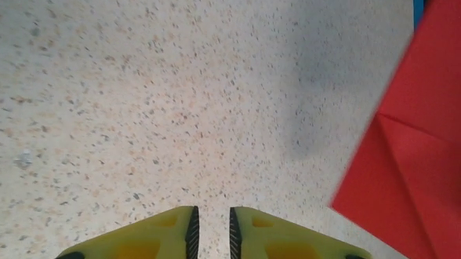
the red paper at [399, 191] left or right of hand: right
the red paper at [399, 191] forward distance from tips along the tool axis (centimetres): 10.3
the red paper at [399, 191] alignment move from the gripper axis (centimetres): right: 13.4, down: 7.9
